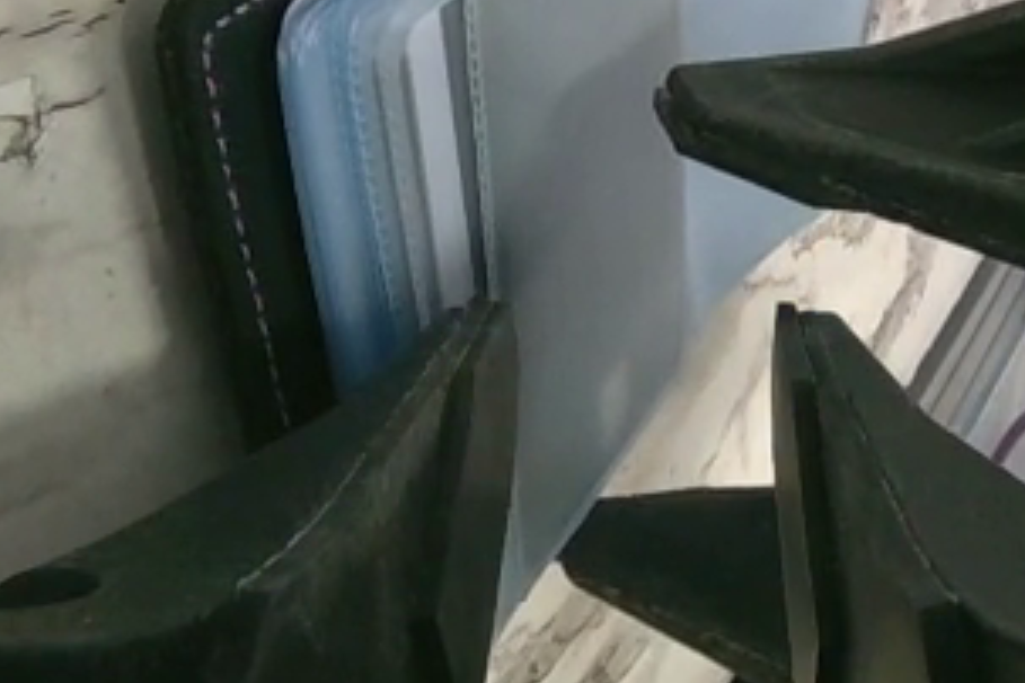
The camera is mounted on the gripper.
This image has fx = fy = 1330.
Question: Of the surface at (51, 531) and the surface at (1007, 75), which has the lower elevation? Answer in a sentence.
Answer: It's the surface at (51, 531).

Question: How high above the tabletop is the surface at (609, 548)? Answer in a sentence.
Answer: Its height is 1.9 cm.

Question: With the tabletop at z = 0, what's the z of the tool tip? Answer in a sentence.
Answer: I'd estimate 3.4 cm.

